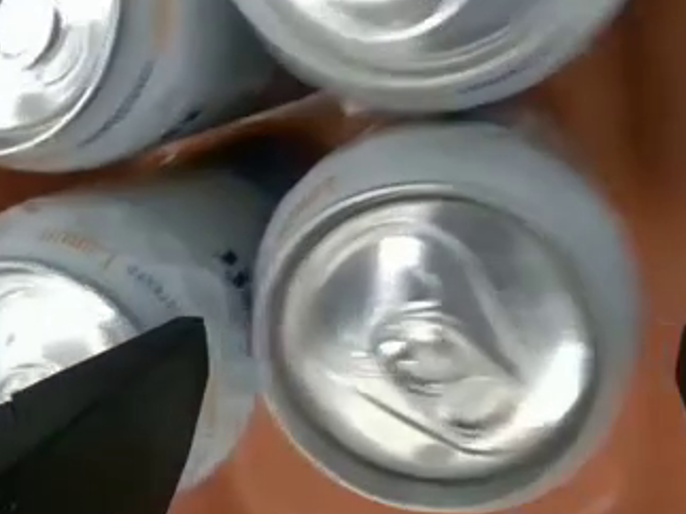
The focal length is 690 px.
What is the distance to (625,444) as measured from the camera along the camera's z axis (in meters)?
0.223

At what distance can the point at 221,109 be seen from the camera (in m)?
0.127

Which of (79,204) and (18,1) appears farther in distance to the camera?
(79,204)

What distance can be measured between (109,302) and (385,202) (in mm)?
48

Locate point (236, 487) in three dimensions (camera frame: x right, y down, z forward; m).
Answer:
(-0.040, 0.086, 0.263)

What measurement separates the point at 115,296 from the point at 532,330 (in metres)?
0.066

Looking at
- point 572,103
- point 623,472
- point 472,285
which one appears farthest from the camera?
point 623,472

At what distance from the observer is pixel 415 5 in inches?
3.47

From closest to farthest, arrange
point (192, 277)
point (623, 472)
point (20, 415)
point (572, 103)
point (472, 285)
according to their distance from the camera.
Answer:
point (20, 415) → point (472, 285) → point (192, 277) → point (572, 103) → point (623, 472)

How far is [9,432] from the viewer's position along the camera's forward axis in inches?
2.79

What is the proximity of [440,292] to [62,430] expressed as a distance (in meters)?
0.053

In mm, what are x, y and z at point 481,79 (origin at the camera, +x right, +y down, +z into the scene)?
(19, -25, 94)

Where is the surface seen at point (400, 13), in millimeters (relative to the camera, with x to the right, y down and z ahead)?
(8, -32, 89)

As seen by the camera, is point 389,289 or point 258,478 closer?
point 389,289

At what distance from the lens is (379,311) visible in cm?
10.3

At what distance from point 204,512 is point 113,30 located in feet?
0.619

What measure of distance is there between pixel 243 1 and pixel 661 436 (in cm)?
18.0

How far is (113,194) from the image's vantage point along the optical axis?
0.431ft

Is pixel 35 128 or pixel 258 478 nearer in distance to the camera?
pixel 35 128

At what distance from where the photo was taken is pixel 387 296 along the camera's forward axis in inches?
4.03

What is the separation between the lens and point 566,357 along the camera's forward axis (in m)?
0.101

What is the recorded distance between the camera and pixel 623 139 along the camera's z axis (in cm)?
18.4
